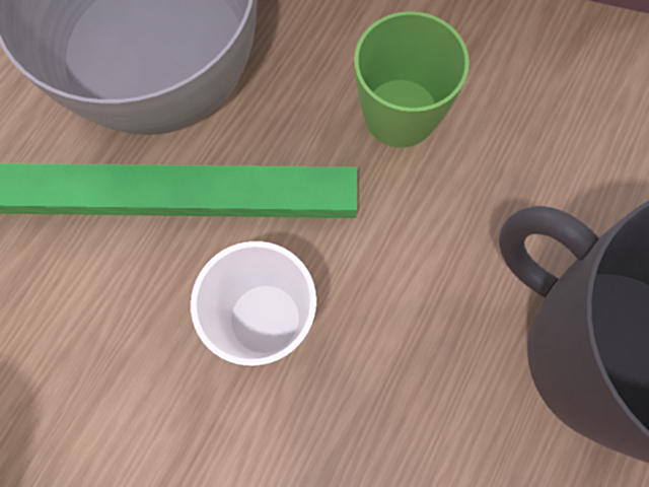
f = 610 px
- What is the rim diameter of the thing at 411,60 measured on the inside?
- 44 millimeters.
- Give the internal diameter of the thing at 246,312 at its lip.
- 43 millimeters.
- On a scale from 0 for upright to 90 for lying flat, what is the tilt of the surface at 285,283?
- 12°.
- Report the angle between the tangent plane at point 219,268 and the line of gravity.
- 7°.
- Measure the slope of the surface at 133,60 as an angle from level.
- 0°.
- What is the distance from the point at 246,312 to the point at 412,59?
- 140 millimeters.
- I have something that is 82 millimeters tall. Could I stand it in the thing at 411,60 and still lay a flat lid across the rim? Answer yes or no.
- No.
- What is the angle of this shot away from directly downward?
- 17°.
